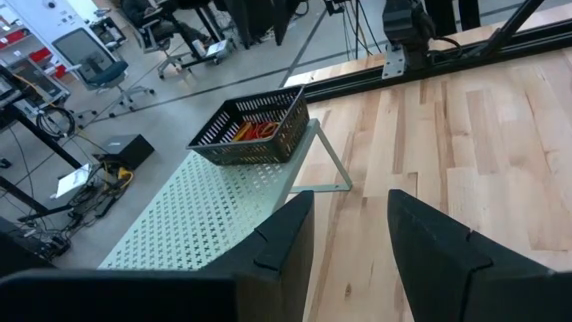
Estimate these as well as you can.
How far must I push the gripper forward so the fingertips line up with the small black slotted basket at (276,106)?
~376 mm
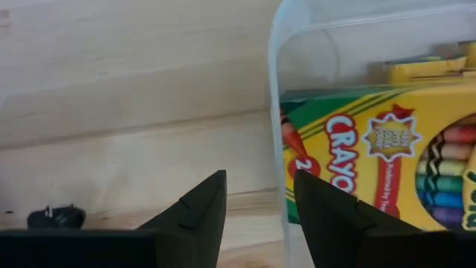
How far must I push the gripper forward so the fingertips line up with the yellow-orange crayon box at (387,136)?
~13 mm
